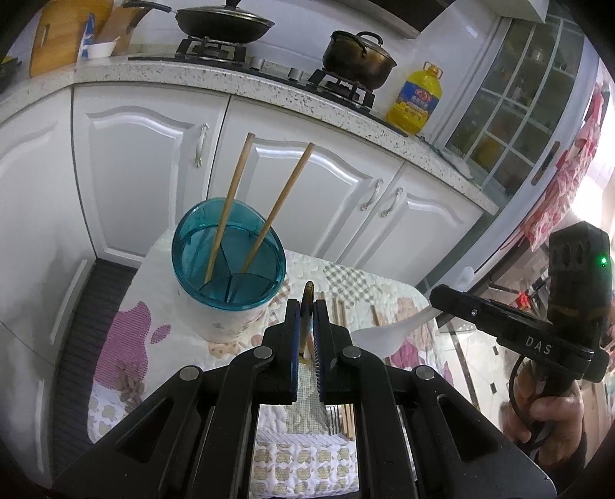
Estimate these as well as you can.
What's the range from the camera to the teal divided insert in cm?
27.4 cm, roughly.
Give a pixel on a thin gold-coloured utensil, and its distance along the optical axis in cm.
(307, 303), 11.6 cm
How far into the scene is the pot at (357, 57), counting from the camera in cm?
It's 48.8 cm away.
Give the 3D distance separating the point at (301, 392) and the oil bottle at (416, 100). (Unit: cm)
approx 103.2 cm
Now find how far the point at (469, 257) is from the point at (399, 264). (Unit: cm)
About 29.7 cm.
